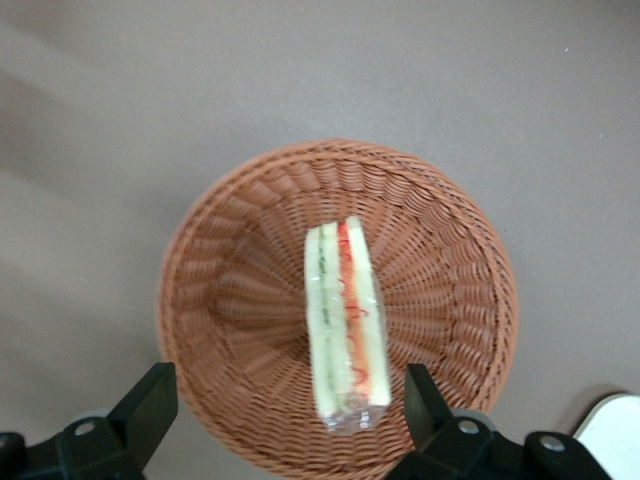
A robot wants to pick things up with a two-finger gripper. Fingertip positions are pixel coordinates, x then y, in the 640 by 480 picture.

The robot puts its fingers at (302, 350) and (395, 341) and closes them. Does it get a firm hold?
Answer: Yes

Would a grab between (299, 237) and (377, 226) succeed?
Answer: No

